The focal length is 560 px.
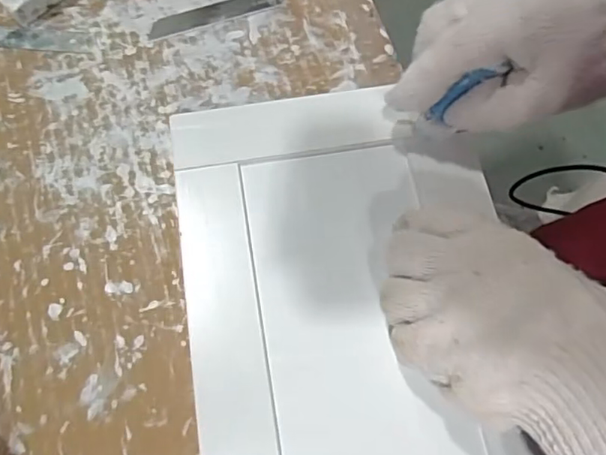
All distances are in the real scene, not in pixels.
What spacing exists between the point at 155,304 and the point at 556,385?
20.2 cm

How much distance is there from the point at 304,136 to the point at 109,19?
0.554 feet

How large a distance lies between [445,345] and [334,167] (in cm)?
13.3

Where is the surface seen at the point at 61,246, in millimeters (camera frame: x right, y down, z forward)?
(-142, 11, 320)

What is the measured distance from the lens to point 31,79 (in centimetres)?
36.0

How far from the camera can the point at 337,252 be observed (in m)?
0.314

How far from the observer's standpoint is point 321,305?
305mm

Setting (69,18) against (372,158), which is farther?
(69,18)

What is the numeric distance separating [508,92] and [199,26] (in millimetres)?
211

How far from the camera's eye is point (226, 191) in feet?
1.055

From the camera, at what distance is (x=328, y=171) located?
33.2 cm

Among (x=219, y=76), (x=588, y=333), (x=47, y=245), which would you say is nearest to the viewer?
(x=588, y=333)

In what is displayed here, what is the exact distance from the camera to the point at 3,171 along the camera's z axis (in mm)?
336

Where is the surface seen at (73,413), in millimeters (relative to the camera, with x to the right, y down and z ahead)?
(-120, 97, 288)

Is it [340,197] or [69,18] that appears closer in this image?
[340,197]

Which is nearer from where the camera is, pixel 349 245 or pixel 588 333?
pixel 588 333

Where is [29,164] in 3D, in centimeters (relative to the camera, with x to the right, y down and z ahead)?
(-17.1, -3.9, 33.8)

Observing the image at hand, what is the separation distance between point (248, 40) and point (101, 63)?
10.1 cm

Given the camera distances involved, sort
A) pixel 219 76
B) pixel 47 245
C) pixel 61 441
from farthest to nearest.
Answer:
pixel 219 76 → pixel 47 245 → pixel 61 441

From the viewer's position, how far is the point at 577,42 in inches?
10.31

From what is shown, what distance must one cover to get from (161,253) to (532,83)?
218 mm

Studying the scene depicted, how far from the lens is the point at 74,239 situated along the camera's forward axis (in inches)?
12.68

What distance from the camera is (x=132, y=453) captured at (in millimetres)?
283
